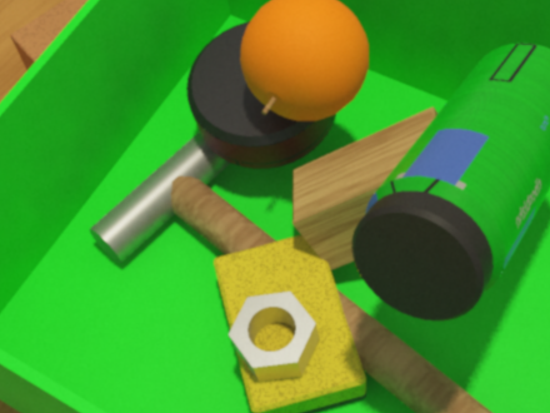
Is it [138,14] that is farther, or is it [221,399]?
[138,14]

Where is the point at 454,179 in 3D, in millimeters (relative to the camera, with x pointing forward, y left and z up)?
(378, -70, 11)

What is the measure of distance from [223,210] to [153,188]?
0.147 feet

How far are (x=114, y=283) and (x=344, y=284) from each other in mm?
134

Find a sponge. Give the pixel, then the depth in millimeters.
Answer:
(321,302), 508 millimeters

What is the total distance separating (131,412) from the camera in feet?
1.685

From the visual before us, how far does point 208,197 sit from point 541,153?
0.675 feet

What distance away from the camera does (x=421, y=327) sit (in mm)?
525

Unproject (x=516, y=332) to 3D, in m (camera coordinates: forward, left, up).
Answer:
(0.518, -0.130, -0.068)

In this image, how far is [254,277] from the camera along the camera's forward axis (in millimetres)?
519

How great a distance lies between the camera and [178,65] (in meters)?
0.618

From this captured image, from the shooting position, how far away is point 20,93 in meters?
0.484

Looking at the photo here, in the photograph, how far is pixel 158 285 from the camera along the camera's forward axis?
552mm

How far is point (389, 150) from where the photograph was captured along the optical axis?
19.55 inches

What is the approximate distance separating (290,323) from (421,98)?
18.6 centimetres

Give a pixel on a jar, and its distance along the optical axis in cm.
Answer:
(471,183), 37.8 cm

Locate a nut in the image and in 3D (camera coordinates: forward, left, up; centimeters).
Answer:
(264,316), at (49.3, 0.5, -5.7)

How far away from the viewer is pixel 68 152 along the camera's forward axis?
0.545 m
